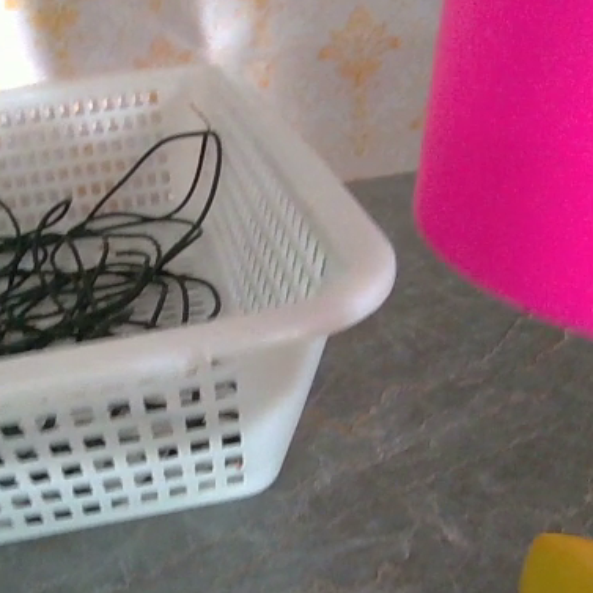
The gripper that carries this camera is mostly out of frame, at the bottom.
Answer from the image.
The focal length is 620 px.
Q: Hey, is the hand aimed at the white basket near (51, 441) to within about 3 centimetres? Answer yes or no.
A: no
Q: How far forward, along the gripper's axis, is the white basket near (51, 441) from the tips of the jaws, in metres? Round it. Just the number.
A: 0.08
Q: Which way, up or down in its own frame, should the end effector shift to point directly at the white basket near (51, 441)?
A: down
